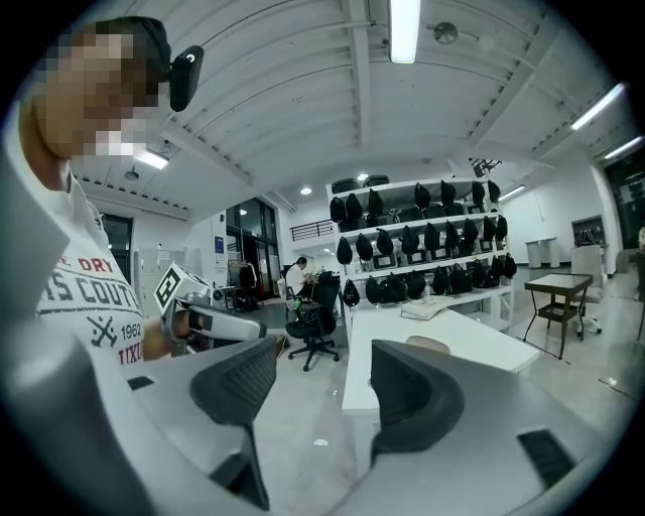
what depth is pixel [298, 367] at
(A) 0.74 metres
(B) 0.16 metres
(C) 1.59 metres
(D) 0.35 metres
C
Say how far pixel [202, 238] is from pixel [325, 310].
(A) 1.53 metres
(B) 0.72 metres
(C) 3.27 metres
C
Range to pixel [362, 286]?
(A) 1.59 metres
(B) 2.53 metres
A
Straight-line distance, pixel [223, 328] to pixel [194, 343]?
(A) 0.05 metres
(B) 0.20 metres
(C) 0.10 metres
C
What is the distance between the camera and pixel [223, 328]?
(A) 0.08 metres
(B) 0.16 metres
B
